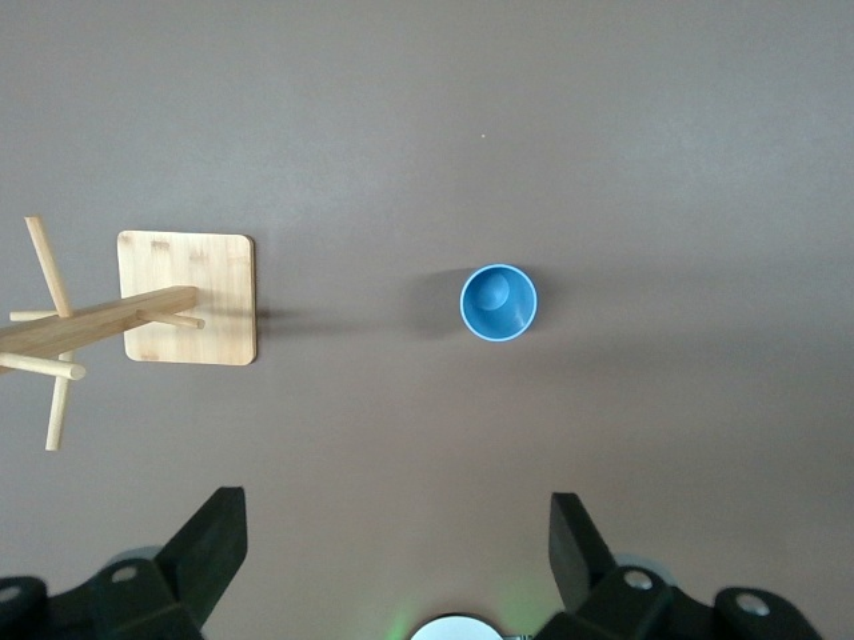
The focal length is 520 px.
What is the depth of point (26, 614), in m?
0.097
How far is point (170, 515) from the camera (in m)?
0.692
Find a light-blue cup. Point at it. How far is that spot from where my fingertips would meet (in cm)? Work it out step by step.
Where the fingertips would meet: pixel (398, 521), depth ≈ 16.4 cm
Light-blue cup: pixel (499, 296), depth ≈ 61.6 cm
Ahead = object depth - fingertip depth = 61.6 - 16.4 = 45.2 cm
Right of the fingertips ≈ 9.2 cm
Down from the fingertips ≈ -9.7 cm
Distance = √(ahead² + right² + down²) = √(45.2² + 9.2² + (-9.7)²) = 47.1 cm
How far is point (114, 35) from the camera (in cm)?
58.0
